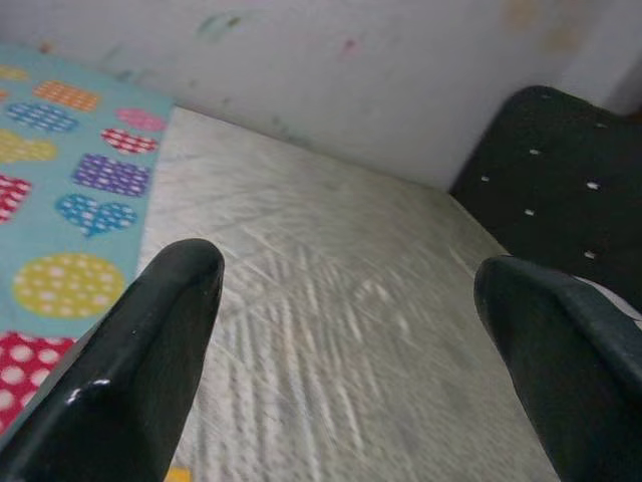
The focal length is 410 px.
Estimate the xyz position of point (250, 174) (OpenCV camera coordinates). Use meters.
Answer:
(-0.203, -0.179, 1.088)

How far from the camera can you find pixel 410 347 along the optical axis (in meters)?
0.752

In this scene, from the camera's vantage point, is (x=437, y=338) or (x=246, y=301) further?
(x=437, y=338)

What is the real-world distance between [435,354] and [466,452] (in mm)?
195

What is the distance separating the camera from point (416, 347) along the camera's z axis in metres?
0.760

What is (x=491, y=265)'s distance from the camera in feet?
0.317

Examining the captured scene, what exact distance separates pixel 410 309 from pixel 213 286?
808mm

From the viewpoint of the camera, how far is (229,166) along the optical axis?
1075 millimetres

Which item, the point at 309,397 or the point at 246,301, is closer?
the point at 309,397

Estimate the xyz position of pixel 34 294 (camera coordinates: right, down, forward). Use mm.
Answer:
(-371, 67, 517)

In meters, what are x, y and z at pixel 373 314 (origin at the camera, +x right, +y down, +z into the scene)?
(0.090, 0.140, 0.788)

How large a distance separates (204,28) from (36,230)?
2.825 ft

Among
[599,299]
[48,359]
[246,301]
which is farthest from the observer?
[246,301]

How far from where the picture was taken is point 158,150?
977 mm

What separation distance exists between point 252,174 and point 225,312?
1.798ft

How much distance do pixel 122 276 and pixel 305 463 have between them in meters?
0.367

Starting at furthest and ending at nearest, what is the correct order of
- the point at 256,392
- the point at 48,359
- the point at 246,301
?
the point at 246,301 → the point at 256,392 → the point at 48,359

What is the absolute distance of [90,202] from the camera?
2.333 ft

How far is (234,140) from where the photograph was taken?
1.246 m

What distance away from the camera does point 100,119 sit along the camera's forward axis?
967mm

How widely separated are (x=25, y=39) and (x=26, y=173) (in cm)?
66.1

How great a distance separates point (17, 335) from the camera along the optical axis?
0.464m

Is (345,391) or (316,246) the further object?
(316,246)
